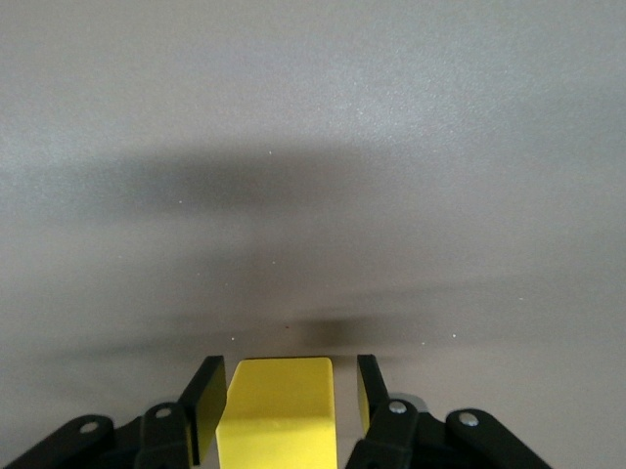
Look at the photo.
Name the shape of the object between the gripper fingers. Rectangular block
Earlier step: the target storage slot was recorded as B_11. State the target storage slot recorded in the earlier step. The target storage slot was recorded as B_11.
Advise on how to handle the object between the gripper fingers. Close the fingers evenly on its two opposite sides and lift it straight up.
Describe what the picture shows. A yellow block sits between two black gripper fingers above a plain, smooth grey surface with soft shadows.
How far does the block located at (277,410) lie from the point of view of this shot (inches)? Reply in plain English. Looking through the camera, the block located at (277,410) is about 6.2 in away.
